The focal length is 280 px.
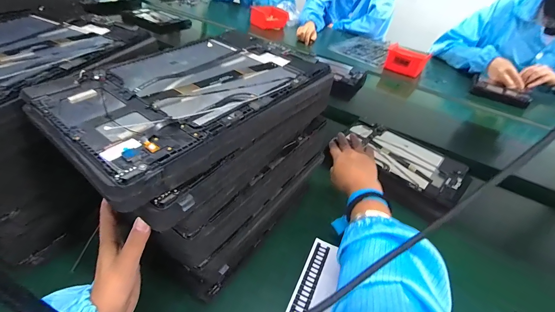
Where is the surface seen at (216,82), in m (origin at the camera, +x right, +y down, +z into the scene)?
(-0.058, -0.069, 0.266)

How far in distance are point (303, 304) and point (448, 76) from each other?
1.03 meters

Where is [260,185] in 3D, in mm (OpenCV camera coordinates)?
(-18, 32, 305)

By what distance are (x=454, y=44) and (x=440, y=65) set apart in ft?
0.27

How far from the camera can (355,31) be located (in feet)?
4.05

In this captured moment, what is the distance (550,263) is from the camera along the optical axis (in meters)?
0.72

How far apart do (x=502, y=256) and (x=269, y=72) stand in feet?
3.27

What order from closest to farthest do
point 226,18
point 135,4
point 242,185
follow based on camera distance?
point 242,185
point 135,4
point 226,18

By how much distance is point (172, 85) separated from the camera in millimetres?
256

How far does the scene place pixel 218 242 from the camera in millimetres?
283

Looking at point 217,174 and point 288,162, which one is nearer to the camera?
point 217,174

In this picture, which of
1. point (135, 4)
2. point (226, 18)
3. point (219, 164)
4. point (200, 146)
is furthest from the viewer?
point (226, 18)

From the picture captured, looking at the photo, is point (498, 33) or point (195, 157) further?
point (498, 33)

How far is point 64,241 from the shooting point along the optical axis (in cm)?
36.0

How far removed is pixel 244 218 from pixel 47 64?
25.0cm

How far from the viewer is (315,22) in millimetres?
1216

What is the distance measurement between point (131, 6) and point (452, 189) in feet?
4.79

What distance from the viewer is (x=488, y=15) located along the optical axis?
1.00m

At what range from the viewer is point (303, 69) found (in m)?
0.30

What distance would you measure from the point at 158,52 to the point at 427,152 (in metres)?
0.53

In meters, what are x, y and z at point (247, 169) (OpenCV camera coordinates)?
(-0.028, 0.013, 0.270)

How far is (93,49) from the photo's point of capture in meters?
0.32

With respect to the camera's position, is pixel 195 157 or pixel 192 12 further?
pixel 192 12
